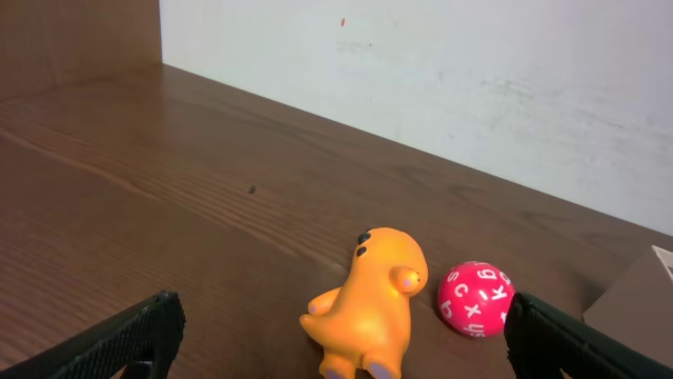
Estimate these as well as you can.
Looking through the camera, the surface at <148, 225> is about 32.8 centimeters away.
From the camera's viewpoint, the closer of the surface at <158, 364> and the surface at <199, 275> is the surface at <158, 364>.
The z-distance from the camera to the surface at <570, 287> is 39.2 centimeters.
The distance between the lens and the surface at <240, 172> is 43.7 centimeters.
